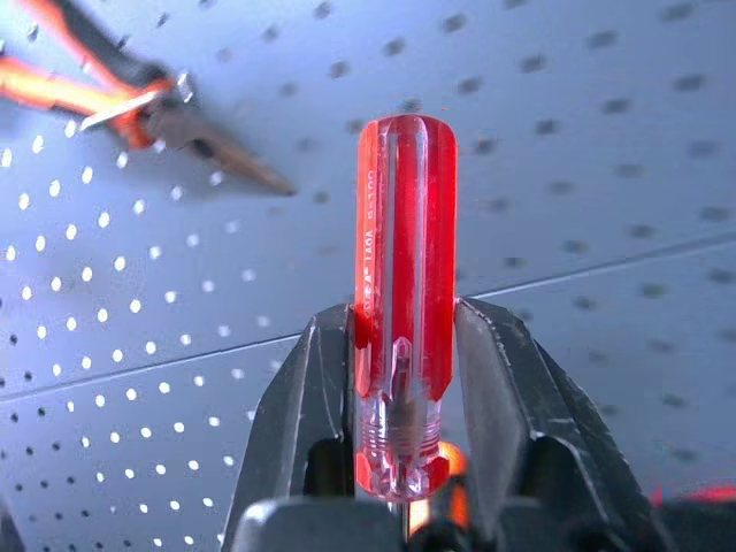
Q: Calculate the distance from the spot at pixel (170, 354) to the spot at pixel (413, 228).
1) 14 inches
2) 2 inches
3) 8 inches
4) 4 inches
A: 3)
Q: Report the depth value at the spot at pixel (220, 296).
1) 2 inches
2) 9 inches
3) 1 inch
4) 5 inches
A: 2)
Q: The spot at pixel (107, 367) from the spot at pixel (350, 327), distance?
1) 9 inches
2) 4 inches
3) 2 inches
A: 1)
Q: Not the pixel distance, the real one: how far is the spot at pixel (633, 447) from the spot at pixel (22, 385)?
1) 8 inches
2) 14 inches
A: 2)
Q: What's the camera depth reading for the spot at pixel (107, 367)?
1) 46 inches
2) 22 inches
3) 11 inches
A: 3)
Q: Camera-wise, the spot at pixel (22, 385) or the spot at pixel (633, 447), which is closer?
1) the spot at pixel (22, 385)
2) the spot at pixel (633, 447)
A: 2)
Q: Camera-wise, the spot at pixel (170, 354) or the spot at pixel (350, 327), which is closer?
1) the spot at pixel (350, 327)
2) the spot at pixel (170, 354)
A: 1)
